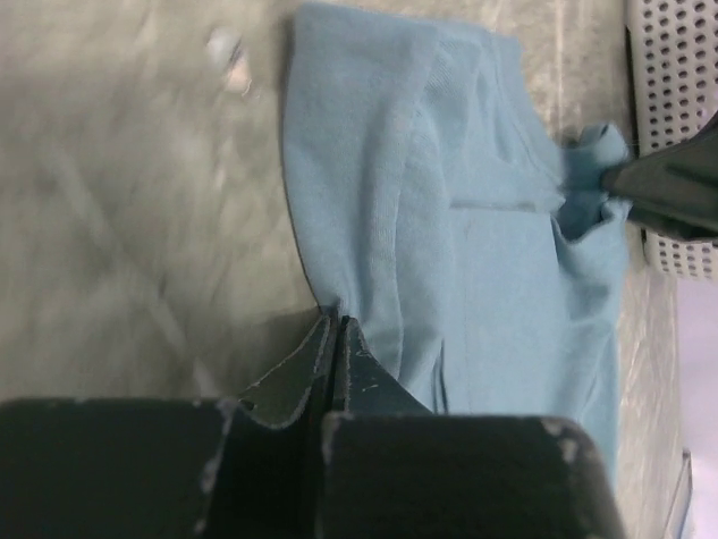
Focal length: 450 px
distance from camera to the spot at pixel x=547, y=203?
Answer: 26.3cm.
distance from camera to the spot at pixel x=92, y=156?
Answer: 10.1cm.
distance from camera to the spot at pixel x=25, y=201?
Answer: 9.2cm.
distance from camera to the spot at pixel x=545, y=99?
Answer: 27.6cm.
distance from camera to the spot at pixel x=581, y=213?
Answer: 28.2cm.
